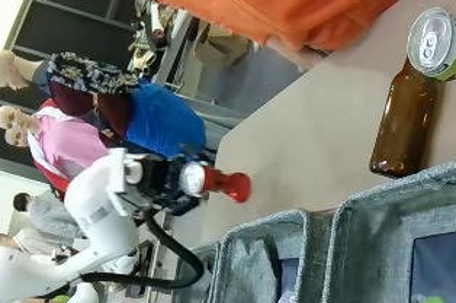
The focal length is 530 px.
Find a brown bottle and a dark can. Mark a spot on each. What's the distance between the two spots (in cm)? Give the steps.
Brown bottle: at (408, 113), depth ≈ 56.0 cm
Dark can: at (448, 50), depth ≈ 38.7 cm
Gap in the image plane ≈ 3.5 cm
Depth gap = 56.0 - 38.7 = 17.3 cm
Distance = sqrt(gap in the image plane^2 + depth gap^2) = sqrt(3.5^2 + 17.3^2) = 17.7 cm
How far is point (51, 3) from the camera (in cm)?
551.3
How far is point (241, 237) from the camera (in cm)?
80.9
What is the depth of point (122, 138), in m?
2.422
